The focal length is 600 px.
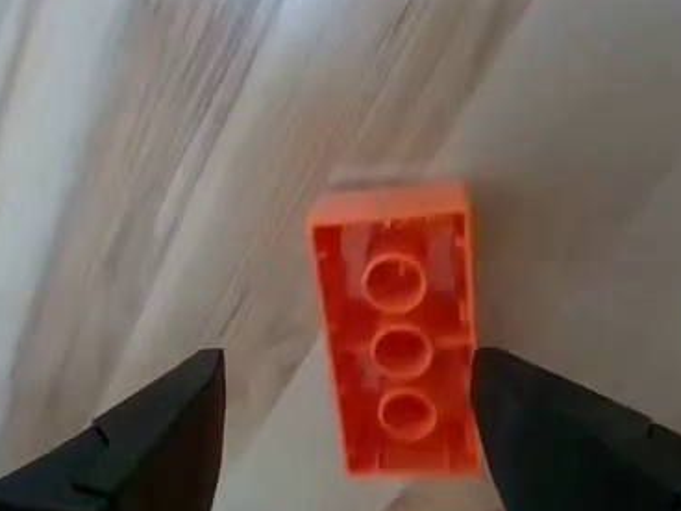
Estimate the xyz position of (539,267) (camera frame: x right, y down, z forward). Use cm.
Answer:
(4.6, 0.3, 14.3)

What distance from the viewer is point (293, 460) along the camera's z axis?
171mm

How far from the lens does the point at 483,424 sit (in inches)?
4.06

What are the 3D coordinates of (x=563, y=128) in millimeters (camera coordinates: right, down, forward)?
(47, -27, 131)

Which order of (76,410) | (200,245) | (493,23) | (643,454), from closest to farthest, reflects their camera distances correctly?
(643,454)
(493,23)
(200,245)
(76,410)

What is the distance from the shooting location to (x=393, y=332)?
12.9 cm

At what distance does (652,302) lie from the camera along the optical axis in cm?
14.4

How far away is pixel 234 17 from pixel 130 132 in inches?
1.41

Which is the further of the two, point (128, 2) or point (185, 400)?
point (128, 2)

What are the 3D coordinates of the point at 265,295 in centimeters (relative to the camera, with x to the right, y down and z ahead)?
(-1.9, 1.0, 15.1)

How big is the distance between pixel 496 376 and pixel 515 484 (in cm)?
1.6

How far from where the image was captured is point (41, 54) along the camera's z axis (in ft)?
0.435

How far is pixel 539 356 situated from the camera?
15.2 centimetres

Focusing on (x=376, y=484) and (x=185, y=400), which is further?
(x=376, y=484)

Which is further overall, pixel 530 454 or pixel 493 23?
pixel 493 23

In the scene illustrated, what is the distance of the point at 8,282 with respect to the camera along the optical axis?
0.511 feet

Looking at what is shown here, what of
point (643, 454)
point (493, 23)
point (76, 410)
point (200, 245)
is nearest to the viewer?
point (643, 454)

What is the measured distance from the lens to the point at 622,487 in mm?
67

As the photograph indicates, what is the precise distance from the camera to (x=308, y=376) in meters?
0.160

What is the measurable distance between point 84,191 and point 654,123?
12.9 centimetres

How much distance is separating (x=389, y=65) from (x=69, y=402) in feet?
0.425

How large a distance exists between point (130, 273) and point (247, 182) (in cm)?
4.1

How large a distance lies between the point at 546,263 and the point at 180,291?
90mm
